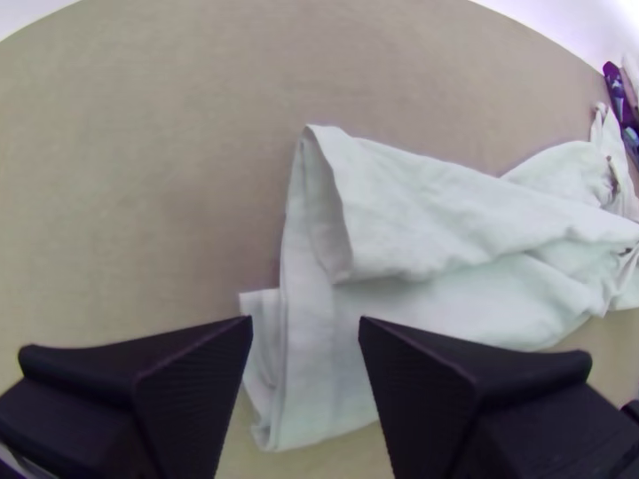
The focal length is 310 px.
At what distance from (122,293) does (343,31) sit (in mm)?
214

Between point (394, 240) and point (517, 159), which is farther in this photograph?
point (517, 159)

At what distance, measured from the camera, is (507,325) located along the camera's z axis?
0.144 meters

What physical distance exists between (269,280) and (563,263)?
19.8 cm

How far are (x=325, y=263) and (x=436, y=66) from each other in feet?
0.587

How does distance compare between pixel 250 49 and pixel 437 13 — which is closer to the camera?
pixel 250 49

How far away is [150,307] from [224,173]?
0.255 ft

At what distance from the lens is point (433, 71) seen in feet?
0.635

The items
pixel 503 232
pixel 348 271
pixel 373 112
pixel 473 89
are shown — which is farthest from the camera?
pixel 473 89

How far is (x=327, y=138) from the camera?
0.136 metres

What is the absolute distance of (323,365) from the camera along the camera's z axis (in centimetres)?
12.4

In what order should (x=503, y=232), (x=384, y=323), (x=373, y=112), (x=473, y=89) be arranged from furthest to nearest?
(x=473, y=89)
(x=373, y=112)
(x=503, y=232)
(x=384, y=323)

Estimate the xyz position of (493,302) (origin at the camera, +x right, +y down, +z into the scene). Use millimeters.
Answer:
(96, 34, 147)

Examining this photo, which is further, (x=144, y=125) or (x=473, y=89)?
(x=473, y=89)

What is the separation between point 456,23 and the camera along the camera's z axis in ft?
0.701

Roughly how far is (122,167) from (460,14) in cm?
31.8

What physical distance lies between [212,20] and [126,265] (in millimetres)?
163

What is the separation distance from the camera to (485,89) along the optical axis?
0.680 ft

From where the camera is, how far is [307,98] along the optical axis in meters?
0.165

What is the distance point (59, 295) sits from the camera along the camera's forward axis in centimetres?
11.9

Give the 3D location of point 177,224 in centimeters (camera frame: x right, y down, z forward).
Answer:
(-7.0, -0.8, 14.0)

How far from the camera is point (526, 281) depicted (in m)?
0.152

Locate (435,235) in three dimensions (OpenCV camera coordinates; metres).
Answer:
(0.054, -0.002, 0.137)
